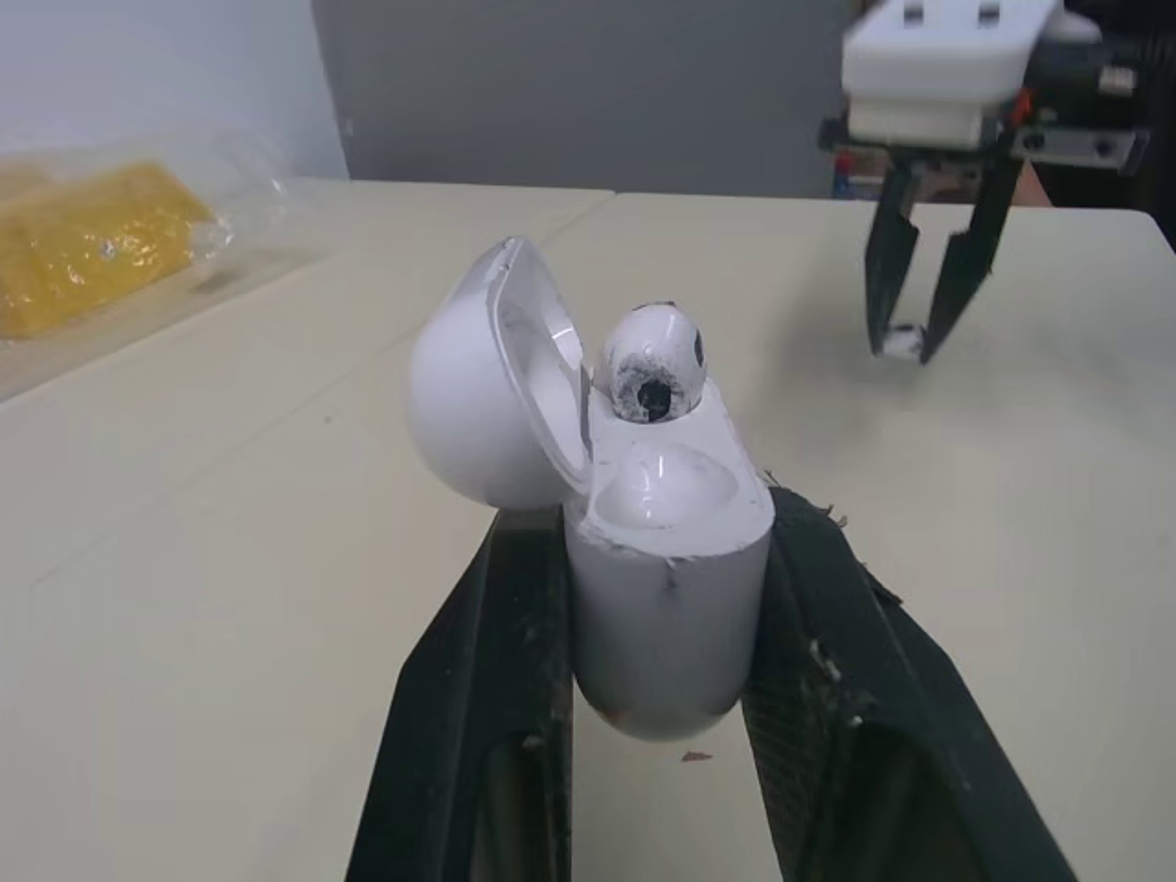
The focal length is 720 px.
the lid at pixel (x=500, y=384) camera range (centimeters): 6.7
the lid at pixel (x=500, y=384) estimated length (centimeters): 2.9
